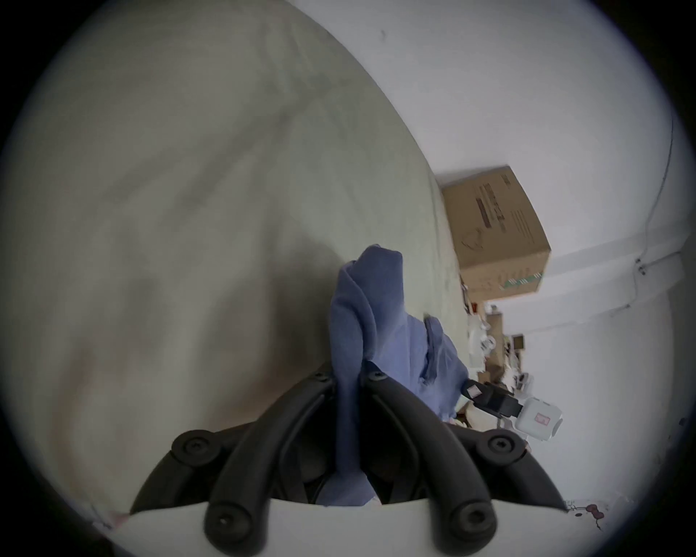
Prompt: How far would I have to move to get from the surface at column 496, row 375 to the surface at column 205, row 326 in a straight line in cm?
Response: 201.4

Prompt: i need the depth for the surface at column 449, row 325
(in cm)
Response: 54.9

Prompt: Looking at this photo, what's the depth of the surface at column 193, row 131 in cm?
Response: 10.2

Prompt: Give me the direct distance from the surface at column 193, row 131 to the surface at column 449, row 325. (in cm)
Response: 66.0

